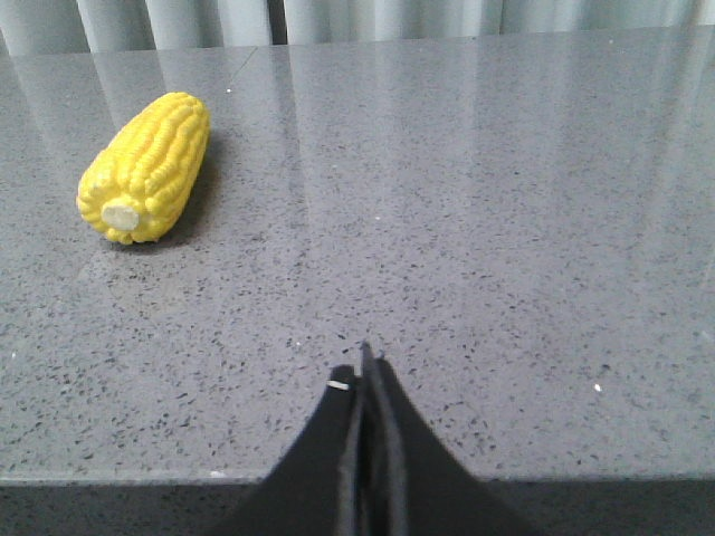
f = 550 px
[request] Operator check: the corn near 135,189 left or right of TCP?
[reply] left
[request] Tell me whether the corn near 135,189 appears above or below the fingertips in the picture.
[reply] above
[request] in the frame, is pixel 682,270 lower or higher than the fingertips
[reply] higher
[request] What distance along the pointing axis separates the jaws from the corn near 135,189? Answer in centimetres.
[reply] approximately 16.3 cm
